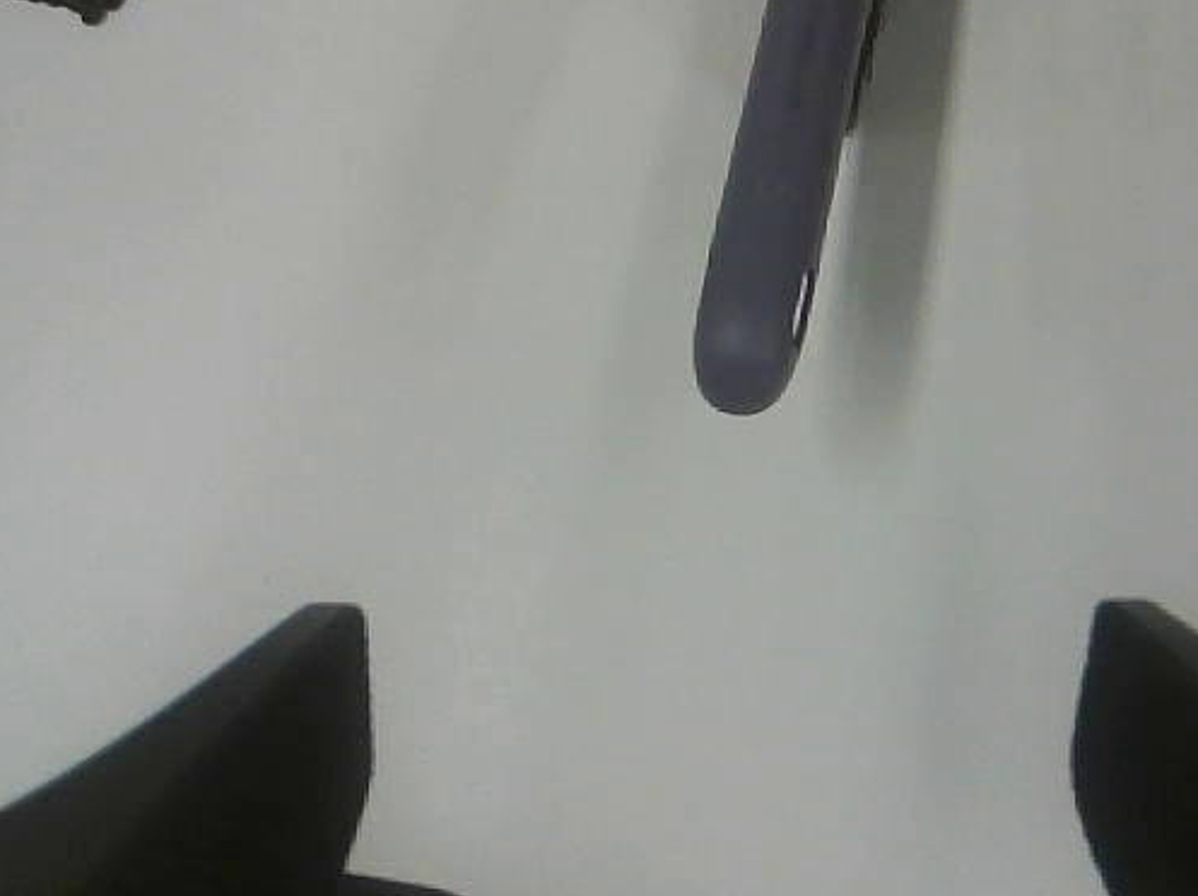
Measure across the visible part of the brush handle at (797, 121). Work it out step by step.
Real span ~ 2.7 cm
Edges: (742, 110), (844, 131)
Span in the image = sqrt((844 - 742)**2 + (131 - 110)**2) = 104 px
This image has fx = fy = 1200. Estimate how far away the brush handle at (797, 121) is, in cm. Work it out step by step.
Depth = focal length * real span / span in the image = 1200 * 2.7 / 104 = 31.2 cm
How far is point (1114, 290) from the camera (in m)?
0.425
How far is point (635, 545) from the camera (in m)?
0.411
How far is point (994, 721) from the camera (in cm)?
39.2
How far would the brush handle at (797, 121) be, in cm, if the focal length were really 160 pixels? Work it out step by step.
Depth = focal length * real span / span in the image = 160 * 2.7 / 104 = 4.2 cm
